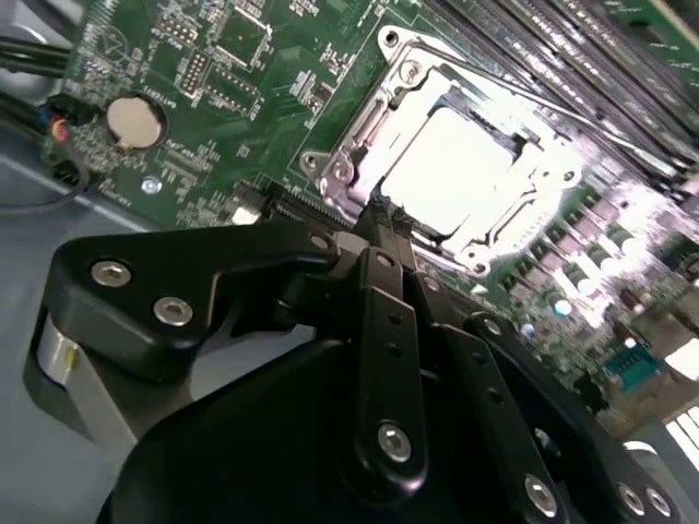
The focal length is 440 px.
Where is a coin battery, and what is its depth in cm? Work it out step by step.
Position in the image: (132, 120)
Opposite edges: (111, 133), (162, 108)
Span in pixels = sqrt((162 - 111)**2 + (133 - 108)**2) = 57 px
Real span ~ 2.3 cm
Distance from the camera = focal length * real span / span in pixels = 440 * 2.3 / 57 = 17.8 cm
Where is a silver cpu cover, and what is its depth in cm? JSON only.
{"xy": [367, 132], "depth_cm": 16.8}
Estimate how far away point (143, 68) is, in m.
0.162
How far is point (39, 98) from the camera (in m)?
0.183
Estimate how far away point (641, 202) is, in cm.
19.0
